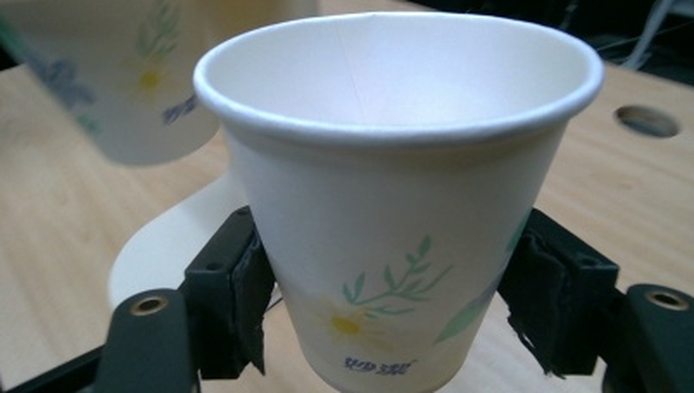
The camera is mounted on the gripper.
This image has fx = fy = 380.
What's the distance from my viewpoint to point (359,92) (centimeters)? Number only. 9.4
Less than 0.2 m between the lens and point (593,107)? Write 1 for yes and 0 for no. 0
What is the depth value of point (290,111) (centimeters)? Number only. 8.8
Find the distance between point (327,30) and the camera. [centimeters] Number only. 8.7
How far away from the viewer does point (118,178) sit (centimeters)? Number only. 28.4
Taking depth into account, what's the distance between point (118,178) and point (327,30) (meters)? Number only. 0.260
